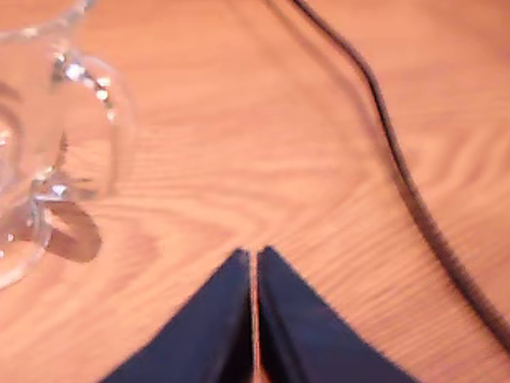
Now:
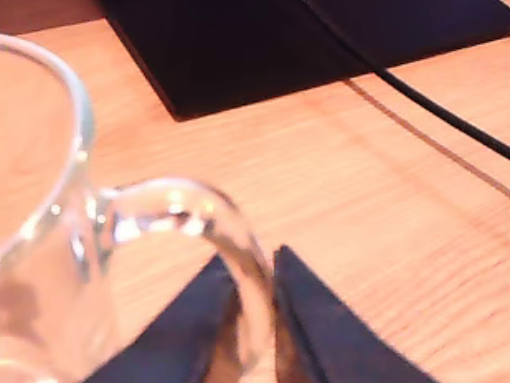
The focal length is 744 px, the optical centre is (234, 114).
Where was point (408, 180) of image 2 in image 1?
[272, 55]
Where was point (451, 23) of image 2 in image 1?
out of view
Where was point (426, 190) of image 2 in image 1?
[283, 63]
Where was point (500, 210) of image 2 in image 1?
[329, 86]
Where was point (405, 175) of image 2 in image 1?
[271, 51]
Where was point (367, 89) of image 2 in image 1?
out of view
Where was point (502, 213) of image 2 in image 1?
[329, 88]
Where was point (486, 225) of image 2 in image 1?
[314, 91]
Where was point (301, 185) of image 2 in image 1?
[195, 41]
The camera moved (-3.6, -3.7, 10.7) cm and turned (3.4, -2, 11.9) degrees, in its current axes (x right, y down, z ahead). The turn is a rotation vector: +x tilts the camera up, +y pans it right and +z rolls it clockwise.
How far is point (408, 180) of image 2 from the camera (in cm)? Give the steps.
Match in image 1: (272, 55)
Lens distortion: small
Without the rotation = (272, 55) rotated by (-3.4, 2, -11.9) degrees = (289, 90)
Parallax in x = 289 - 408 = -119 px
Pixels from centre = 289 - 234 = 55 px
Depth = (focal length * move right - pixels from centre * move ahead) / parallax = (744 * (-3.6) - 55 * 10.7) / (-119) = (-2678.4 - 588.5) / (-119) = -3266.9 / (-119) = 27.5 cm
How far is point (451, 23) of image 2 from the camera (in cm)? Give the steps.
Match in image 1: out of view, so can't triangulate
Depth by eye ≈ 35.3 cm
